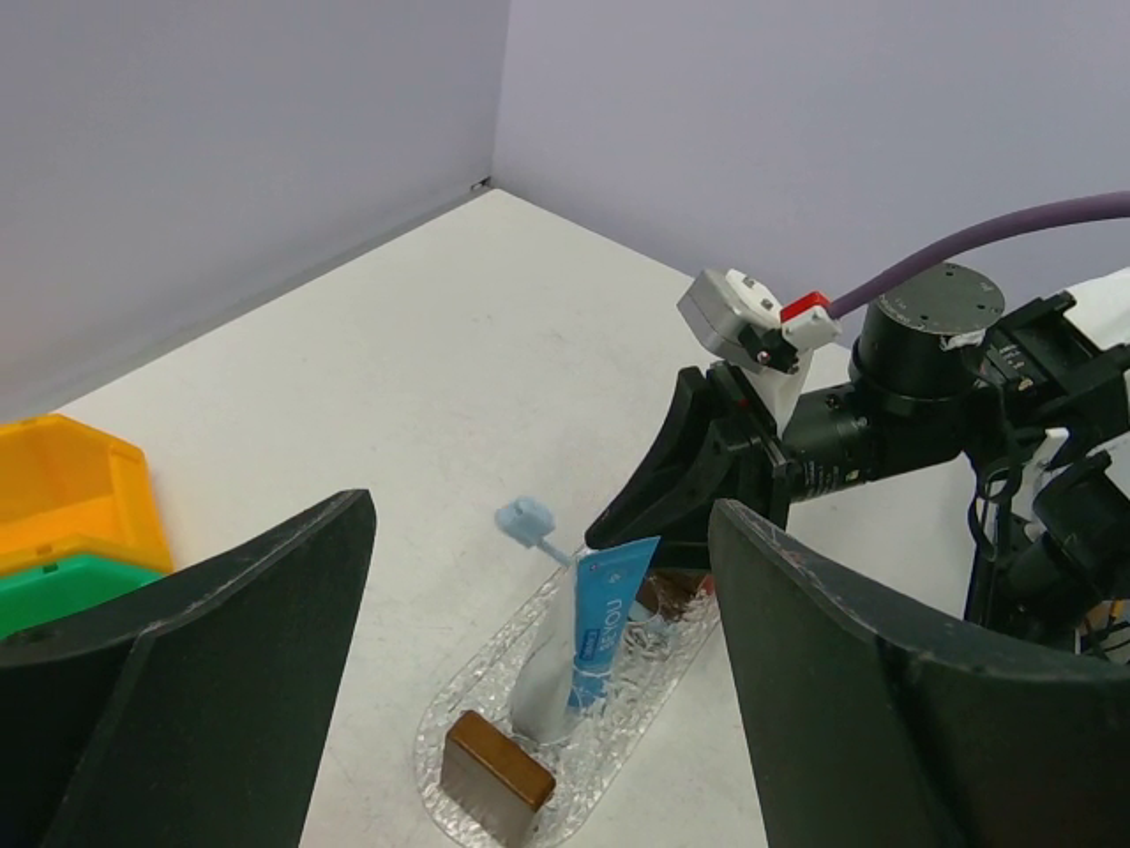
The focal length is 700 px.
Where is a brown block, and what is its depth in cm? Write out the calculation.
Position in the image: (497, 781)
Endpoints: (445, 739), (537, 817)
Apparent size = √((537 − 445)² + (817 − 739)²) = 121 px
Actual size ≈ 5.9 cm
Distance from the camera = focal length × actual size ÷ apparent size = 700 × 5.9 ÷ 121 = 34.1 cm
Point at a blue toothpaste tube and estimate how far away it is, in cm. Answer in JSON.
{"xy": [610, 575], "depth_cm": 35.4}
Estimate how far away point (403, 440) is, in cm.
59.9
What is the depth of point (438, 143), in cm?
88.1
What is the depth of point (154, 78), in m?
0.54
